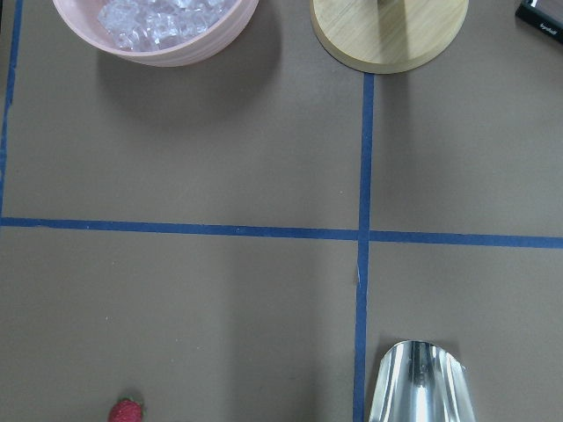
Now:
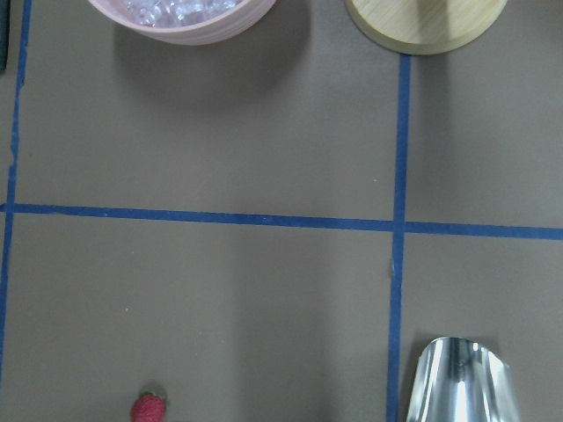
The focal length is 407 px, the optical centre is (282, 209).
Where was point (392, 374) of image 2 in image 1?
[359, 377]
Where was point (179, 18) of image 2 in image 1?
[156, 41]
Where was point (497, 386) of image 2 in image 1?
[455, 387]
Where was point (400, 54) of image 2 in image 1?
[364, 74]
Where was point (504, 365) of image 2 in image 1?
[462, 367]
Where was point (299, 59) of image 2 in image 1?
[270, 78]
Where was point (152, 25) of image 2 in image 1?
[130, 48]
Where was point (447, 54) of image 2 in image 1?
[407, 73]
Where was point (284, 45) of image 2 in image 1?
[256, 65]
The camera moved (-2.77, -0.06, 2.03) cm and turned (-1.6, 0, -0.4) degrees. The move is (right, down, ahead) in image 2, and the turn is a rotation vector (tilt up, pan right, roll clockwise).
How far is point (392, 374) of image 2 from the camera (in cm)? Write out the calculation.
Match in image 1: (359, 377)
Lens distortion: small
With the camera's turn undone = (359, 377) rotated by (1.6, 0, 0.4) degrees = (357, 364)
Disparity in x = 357 - 392 = -35 px
Pixels from centre = 357 - 282 = 75 px
Depth = (focal length · move right - pixels from centre · move ahead) / disparity = (407 · (-2.77) - 75 · 2.03) / (-35) = (-1127.39 - 152.25) / (-35) = -1279.64 / (-35) = 36.6 cm
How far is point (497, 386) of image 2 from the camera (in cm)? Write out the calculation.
Match in image 1: (455, 387)
Lens distortion: small
With the camera's turn undone = (455, 387) rotated by (1.6, 0, 0.4) degrees = (452, 375)
Disparity in x = 452 - 497 = -45 px
Pixels from centre = 452 - 282 = 170 px
Depth = (focal length · move right - pixels from centre · move ahead) / disparity = (407 · (-2.77) - 170 · 2.03) / (-45) = (-1127.39 - 345.1) / (-45) = -1472.49 / (-45) = 32.7 cm
